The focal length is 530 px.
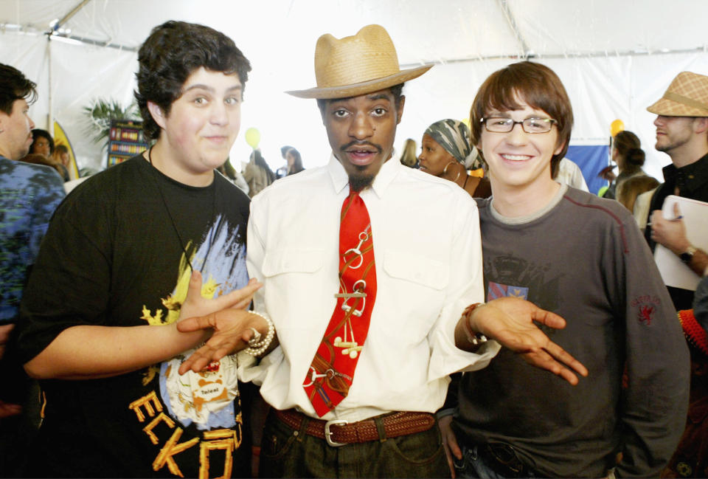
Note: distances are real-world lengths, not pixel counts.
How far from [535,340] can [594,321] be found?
46cm

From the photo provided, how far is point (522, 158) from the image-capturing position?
1.81m

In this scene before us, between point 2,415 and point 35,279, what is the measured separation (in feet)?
2.86

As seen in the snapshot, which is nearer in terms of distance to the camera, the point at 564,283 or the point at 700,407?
the point at 564,283

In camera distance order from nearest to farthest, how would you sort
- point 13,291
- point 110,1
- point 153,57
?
point 153,57
point 13,291
point 110,1

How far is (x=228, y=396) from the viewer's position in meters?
1.75

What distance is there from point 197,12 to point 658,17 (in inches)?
260

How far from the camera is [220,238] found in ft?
5.88

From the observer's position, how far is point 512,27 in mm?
8211

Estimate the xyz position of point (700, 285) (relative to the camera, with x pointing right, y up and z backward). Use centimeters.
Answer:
(123, -16, -188)

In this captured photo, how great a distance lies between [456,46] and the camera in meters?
8.88

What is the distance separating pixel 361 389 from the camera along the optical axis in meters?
1.56

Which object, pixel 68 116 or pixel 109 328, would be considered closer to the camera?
pixel 109 328

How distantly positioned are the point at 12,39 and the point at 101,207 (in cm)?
785

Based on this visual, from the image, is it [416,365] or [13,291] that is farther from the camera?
[13,291]

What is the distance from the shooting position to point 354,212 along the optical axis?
5.52 ft

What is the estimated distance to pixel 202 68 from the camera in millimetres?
1688

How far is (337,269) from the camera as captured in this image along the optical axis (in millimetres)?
1670

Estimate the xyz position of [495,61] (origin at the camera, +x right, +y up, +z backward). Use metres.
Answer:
(2.38, 2.99, -8.92)

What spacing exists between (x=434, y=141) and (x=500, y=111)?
1512 mm

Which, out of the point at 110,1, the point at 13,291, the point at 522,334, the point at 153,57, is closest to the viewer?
the point at 522,334

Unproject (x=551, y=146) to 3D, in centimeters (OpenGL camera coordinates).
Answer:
(68, 32, -183)

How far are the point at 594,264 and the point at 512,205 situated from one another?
0.33 meters
